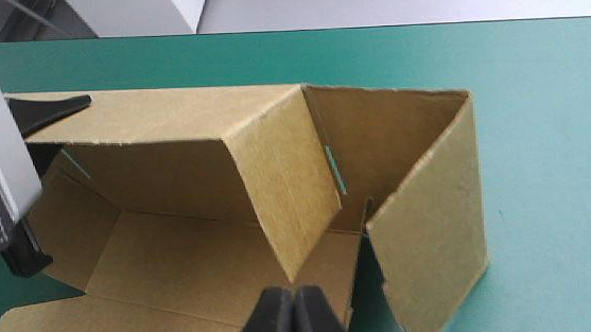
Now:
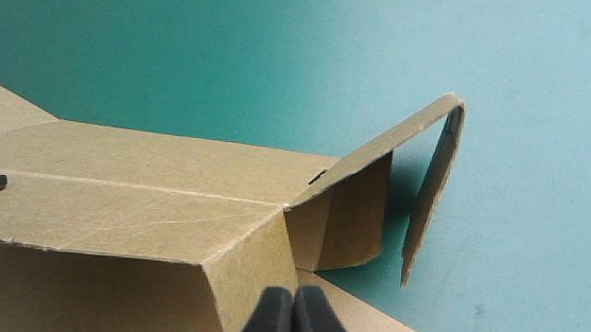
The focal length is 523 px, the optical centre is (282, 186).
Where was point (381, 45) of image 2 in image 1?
hidden
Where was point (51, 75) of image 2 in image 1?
hidden
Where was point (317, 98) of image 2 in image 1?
hidden
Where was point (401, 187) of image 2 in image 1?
hidden
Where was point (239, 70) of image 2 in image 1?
hidden
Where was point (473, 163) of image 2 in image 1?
[530, 234]
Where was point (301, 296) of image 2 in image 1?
on the gripper
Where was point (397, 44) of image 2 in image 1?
hidden
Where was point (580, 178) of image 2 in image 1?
out of view
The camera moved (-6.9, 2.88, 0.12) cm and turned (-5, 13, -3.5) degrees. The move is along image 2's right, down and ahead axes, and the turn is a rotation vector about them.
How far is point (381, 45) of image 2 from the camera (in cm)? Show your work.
Same point in image 1: hidden, so can't triangulate
Depth by eye ≈ 51.9 cm
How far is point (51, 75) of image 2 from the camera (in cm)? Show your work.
Same point in image 1: hidden, so can't triangulate
Depth by eye ≈ 54.2 cm
